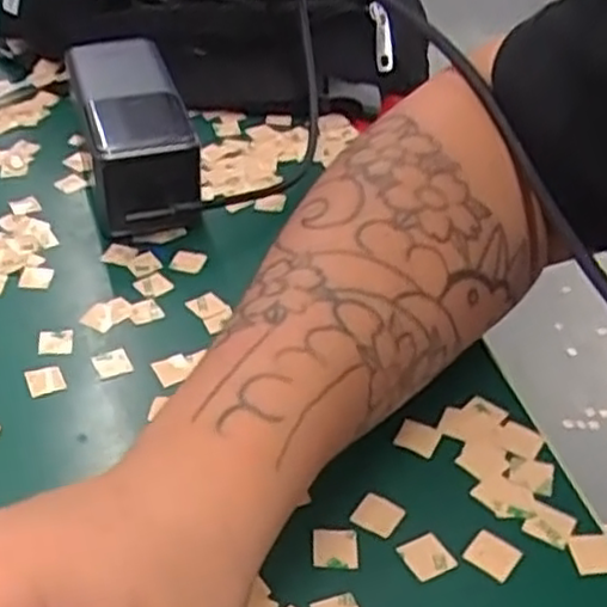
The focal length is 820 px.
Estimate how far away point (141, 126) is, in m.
0.422
